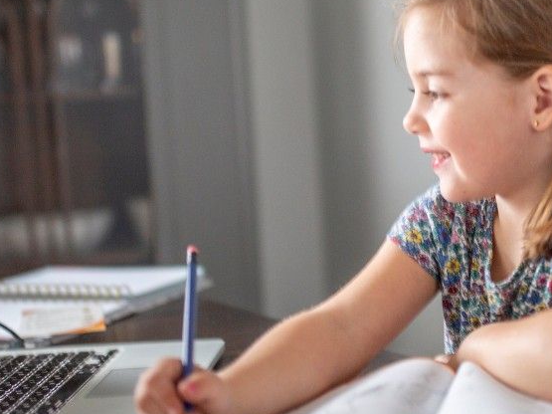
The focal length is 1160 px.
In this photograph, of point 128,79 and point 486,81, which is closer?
point 486,81

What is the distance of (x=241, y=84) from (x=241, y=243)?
357 mm

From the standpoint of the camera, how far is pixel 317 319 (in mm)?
1058

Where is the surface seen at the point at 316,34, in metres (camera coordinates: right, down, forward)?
(0.11, -0.45, 3.01)

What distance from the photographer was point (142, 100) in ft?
8.40

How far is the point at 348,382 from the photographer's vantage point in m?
1.00

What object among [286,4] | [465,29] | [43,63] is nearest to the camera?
[465,29]

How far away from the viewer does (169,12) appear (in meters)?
2.53

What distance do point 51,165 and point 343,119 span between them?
0.78 metres

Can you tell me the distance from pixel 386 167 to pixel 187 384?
1991 millimetres

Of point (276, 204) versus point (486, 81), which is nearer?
point (486, 81)

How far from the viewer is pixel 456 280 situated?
1233 millimetres

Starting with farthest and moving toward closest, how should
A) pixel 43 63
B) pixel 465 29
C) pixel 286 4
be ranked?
pixel 286 4 → pixel 43 63 → pixel 465 29

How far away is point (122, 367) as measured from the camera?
1.15 meters

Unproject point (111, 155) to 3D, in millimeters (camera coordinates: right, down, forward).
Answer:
(-359, -112, 2559)

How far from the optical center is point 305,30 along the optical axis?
302 centimetres

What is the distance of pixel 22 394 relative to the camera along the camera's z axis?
3.41 feet

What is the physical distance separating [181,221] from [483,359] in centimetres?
169

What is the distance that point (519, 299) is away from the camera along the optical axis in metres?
1.17

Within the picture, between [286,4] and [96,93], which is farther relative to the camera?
[286,4]

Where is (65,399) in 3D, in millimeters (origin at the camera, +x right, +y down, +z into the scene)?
(-184, 169, 1022)

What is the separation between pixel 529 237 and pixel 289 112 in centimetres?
193

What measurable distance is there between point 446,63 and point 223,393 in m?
0.45
